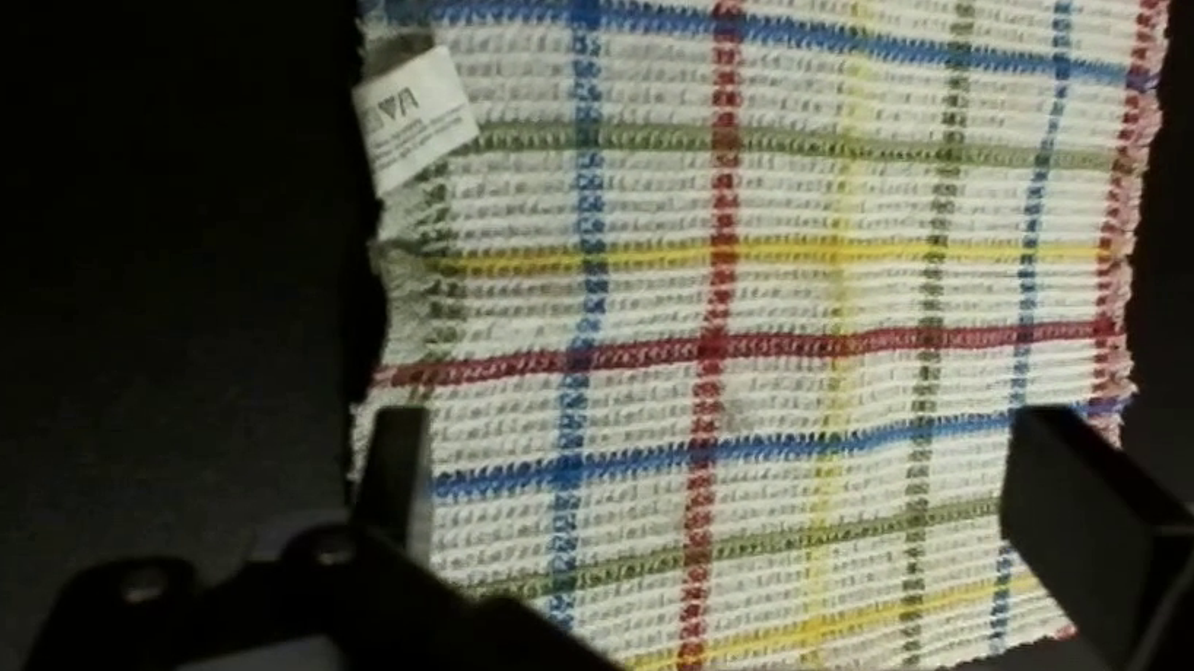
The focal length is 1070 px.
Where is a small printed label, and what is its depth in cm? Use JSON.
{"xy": [416, 117], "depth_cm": 23.1}
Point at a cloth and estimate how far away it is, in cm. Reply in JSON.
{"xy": [783, 263], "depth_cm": 28.9}
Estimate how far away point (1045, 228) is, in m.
0.339
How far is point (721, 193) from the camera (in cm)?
27.8
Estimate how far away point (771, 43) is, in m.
0.279
